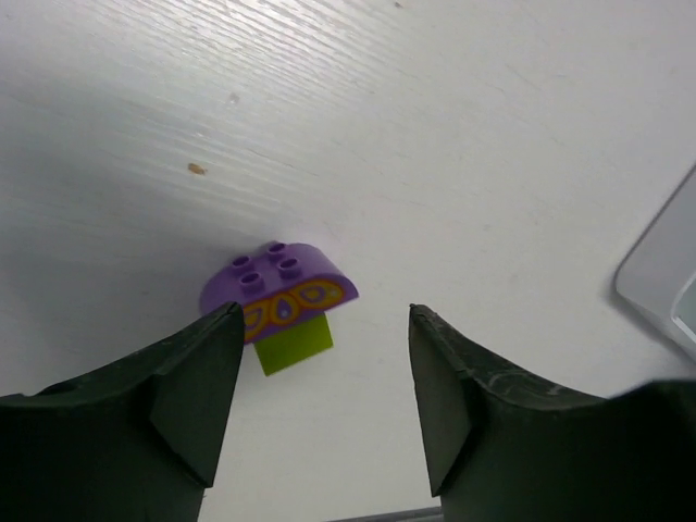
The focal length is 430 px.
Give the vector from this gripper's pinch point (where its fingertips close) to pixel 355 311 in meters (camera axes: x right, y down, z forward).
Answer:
(0.013, 0.008, 0.075)

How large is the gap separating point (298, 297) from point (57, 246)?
0.292 ft

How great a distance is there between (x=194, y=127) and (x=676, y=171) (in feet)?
1.050

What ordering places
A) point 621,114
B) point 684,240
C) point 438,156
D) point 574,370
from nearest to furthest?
point 438,156
point 621,114
point 684,240
point 574,370

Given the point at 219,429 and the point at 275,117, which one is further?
the point at 275,117

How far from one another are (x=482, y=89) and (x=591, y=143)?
0.093 meters

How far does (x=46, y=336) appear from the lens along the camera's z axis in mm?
164

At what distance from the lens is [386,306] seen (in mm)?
232

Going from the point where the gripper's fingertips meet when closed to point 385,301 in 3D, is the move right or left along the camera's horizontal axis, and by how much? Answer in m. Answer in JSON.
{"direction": "right", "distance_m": 0.030}

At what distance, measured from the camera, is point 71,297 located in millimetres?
161

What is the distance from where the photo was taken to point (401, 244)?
218 millimetres

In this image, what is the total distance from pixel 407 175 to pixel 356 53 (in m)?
0.059

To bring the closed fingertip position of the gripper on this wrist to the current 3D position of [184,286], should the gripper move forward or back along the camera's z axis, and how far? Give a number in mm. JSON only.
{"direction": "forward", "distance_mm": 29}

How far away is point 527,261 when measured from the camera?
0.874 feet

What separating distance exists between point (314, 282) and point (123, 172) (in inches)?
3.14

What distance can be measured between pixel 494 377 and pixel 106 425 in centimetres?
6.8

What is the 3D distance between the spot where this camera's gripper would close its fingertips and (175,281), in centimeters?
6.9

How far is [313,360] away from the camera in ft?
0.744

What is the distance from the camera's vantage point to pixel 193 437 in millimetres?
101

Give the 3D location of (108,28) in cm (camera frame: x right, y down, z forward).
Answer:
(-7.2, -7.4, 13.2)

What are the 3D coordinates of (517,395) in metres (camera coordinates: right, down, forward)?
(0.029, 0.022, 0.070)

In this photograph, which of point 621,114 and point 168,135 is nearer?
point 168,135

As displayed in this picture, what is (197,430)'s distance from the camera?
10.4cm

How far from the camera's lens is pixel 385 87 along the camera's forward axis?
17.9cm

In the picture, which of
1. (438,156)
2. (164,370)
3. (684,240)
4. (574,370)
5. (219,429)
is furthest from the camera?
(574,370)

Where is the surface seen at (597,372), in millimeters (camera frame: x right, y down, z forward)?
(227, 95, 372)

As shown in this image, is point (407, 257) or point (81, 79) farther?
point (407, 257)
